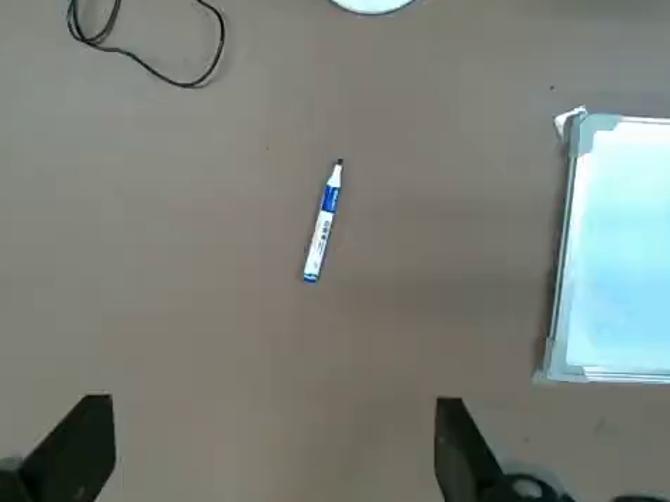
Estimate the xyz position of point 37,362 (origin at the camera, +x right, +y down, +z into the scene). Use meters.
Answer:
(-0.339, 0.127, 0.606)

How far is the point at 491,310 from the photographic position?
626 millimetres

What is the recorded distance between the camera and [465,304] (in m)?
0.62

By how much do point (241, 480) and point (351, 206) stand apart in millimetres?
347

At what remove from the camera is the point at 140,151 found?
1.874 ft

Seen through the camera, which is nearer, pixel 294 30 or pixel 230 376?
pixel 294 30

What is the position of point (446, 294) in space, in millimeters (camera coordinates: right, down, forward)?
(124, 48, 620)

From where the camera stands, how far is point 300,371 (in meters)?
0.63

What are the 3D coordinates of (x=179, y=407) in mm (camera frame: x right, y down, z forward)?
(-179, 179, 625)

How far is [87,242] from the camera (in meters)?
0.58

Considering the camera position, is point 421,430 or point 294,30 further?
point 421,430

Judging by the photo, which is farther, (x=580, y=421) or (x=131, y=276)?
(x=580, y=421)

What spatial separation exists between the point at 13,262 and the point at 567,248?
23.98 inches

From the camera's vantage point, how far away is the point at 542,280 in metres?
0.62

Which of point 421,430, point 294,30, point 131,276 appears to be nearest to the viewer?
point 294,30

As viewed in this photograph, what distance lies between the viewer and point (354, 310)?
2.022 feet

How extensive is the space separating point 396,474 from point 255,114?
0.44m

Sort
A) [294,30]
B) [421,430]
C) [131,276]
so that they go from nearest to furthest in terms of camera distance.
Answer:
[294,30] < [131,276] < [421,430]

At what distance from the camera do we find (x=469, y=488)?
4.34 inches

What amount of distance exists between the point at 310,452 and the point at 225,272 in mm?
234

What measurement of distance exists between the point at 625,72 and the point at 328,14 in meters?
0.32

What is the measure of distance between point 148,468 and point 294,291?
27.4 centimetres

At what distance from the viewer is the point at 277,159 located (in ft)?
1.91
